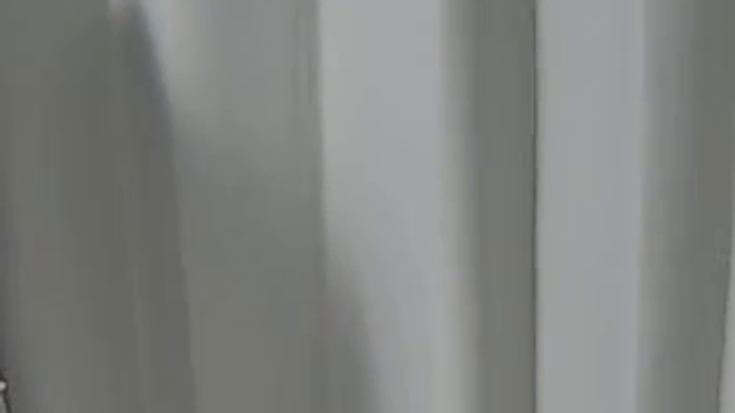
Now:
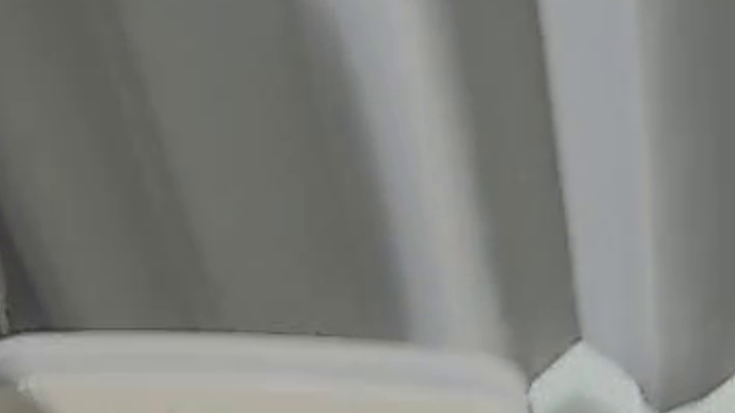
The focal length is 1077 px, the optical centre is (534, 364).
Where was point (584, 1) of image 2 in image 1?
[585, 306]
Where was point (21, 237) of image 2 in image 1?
out of view
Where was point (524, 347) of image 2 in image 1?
out of view
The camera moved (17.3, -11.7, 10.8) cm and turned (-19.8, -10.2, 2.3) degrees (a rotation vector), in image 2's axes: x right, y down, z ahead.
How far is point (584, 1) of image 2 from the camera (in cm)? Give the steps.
Match in image 1: (585, 306)
Lens distortion: too large to triangulate
Depth by eye ~ 79.4 cm
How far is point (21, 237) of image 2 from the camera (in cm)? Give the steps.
Match in image 1: out of view, so can't triangulate
Depth by eye ~ 96.5 cm
